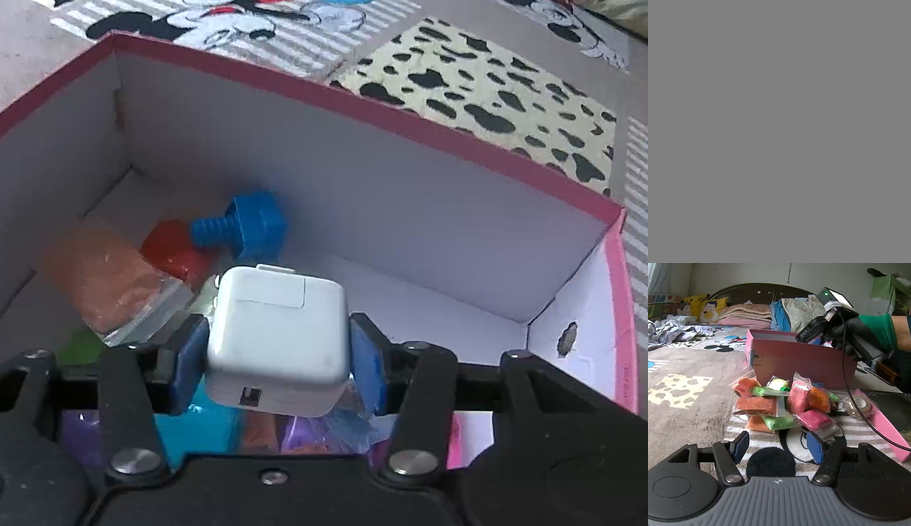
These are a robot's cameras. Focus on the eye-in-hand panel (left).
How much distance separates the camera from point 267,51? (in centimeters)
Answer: 39.3 centimeters
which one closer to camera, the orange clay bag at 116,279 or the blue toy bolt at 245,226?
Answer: The orange clay bag
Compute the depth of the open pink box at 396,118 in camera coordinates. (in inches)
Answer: 7.9 inches
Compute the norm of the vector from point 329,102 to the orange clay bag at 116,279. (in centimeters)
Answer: 12.8 centimeters
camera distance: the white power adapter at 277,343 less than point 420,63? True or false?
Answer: True
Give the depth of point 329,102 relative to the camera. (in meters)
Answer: 0.205 meters
